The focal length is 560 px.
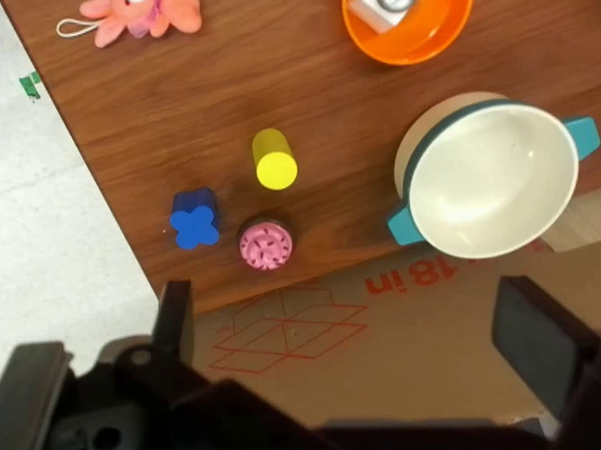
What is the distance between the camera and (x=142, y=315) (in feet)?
4.55

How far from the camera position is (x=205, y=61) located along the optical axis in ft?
1.41

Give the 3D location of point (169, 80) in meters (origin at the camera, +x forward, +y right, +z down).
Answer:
(0.433, -0.103, -0.114)

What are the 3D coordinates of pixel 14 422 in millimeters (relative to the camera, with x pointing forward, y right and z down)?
(89, -48, 33)

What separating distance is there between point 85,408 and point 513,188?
0.46 meters

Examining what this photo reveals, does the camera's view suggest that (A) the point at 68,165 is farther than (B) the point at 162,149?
Yes

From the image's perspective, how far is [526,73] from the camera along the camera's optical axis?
46.4 centimetres

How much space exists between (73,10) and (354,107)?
0.747 ft

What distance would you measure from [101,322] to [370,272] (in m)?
1.05

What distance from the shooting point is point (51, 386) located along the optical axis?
3.83 inches

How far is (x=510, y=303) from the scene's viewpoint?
0.525 feet

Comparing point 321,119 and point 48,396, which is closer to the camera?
point 48,396

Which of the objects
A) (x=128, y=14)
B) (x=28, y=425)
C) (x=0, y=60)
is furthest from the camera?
(x=0, y=60)

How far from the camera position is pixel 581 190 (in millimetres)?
516

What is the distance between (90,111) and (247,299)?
0.734 ft

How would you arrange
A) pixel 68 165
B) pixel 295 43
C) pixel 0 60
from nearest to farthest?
pixel 295 43
pixel 0 60
pixel 68 165

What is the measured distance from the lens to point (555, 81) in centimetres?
46.9

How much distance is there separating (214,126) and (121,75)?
8.2 cm

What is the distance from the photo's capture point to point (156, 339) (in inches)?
4.77

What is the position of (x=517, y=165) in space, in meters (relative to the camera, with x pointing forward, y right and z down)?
(0.490, 0.181, -0.050)

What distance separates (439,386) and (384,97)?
0.748ft

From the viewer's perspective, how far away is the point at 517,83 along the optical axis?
46.6cm

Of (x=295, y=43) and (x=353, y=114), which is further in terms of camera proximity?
(x=353, y=114)
